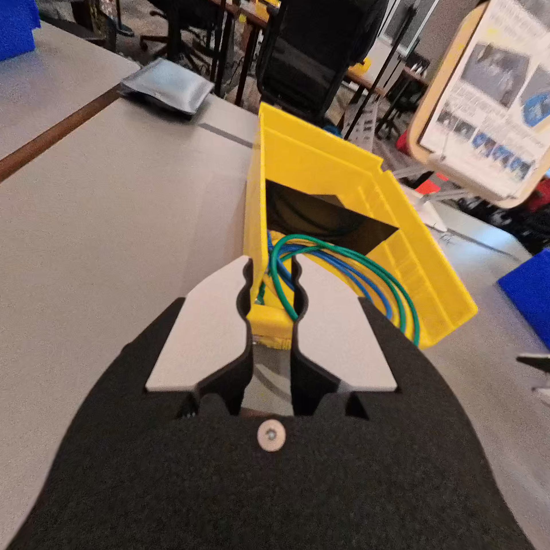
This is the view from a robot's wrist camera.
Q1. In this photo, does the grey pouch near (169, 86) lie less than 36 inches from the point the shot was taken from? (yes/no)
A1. Yes

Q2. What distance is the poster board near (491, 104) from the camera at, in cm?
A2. 41.9 centimetres

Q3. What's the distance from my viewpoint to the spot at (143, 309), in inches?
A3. 7.8 inches

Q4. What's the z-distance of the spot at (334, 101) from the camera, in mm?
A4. 4170 millimetres

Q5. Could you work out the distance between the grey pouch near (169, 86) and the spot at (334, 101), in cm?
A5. 485.7 centimetres

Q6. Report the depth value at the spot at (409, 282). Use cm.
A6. 27.2 centimetres

